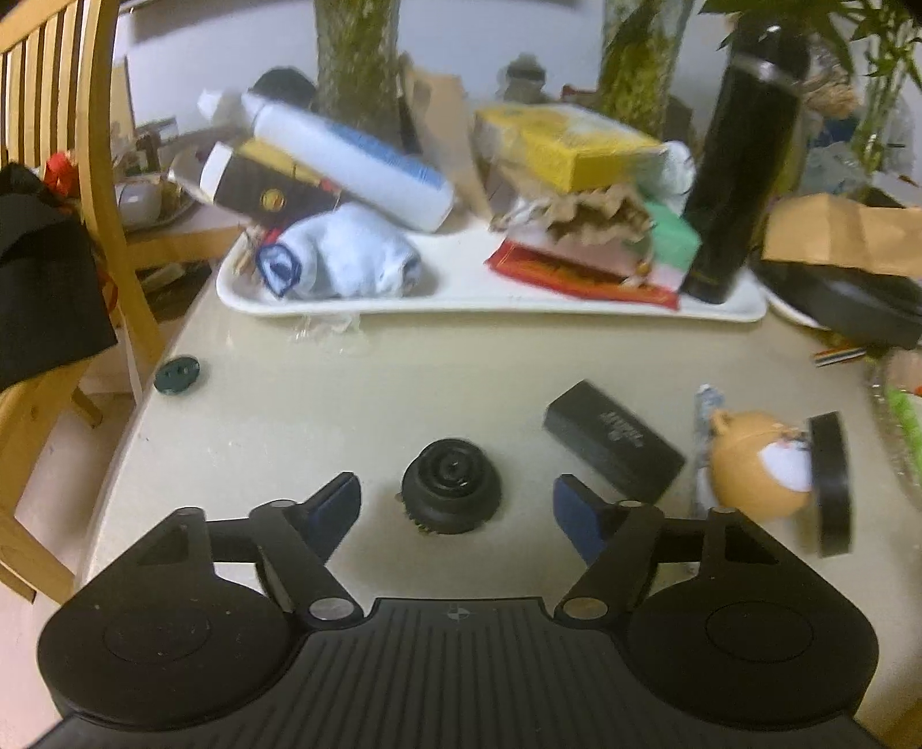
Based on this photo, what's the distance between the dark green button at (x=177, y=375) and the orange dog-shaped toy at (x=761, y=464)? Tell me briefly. Approximately 11.6 in.
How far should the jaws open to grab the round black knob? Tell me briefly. Around 1.5 in, I'd say.
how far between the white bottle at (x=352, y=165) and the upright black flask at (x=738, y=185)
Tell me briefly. 11.0 in
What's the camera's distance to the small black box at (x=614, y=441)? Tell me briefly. Its depth is about 7.2 in.
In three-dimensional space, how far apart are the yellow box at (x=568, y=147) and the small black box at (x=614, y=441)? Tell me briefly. Around 6.7 in, point to point.
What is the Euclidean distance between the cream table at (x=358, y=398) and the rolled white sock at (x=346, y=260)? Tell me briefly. approx 3.3 in
